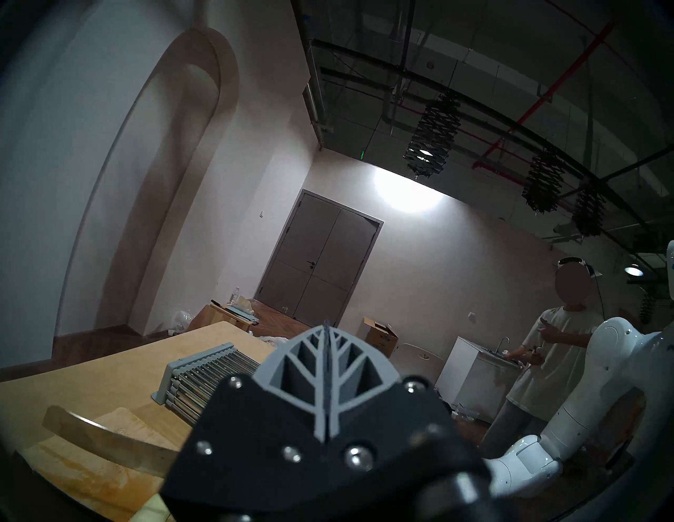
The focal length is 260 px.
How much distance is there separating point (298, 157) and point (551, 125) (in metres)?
4.206

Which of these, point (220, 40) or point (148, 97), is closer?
point (148, 97)

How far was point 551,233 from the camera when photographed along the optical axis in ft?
14.919

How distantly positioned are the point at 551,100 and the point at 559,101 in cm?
13.0

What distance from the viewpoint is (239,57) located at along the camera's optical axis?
5.354ft

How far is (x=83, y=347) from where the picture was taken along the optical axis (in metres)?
1.357

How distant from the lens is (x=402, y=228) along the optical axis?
14.237 feet

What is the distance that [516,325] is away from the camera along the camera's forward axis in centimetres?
398.1

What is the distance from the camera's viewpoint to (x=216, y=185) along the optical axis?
2043 millimetres

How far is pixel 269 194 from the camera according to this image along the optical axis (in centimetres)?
356.5

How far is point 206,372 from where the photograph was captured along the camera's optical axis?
48.6 cm

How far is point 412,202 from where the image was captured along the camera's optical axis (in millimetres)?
4364

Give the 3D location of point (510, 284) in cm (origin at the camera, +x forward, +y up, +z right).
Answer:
(405.8, -43.3, 304.8)

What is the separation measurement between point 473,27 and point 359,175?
2847 mm

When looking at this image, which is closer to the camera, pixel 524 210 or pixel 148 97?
pixel 148 97

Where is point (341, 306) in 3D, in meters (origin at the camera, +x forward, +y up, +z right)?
(4.290, -0.792, 0.177)

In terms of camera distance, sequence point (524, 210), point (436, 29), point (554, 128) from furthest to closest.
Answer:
point (524, 210), point (554, 128), point (436, 29)

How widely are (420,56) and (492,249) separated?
11.565 feet

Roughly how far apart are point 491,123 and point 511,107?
0.768 m

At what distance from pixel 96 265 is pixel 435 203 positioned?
450.9 cm

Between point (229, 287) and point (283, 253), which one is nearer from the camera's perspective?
point (229, 287)

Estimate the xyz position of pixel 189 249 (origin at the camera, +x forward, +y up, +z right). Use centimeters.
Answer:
(202.7, 8.0, -115.8)

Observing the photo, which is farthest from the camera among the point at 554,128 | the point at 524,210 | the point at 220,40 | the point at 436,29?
the point at 524,210
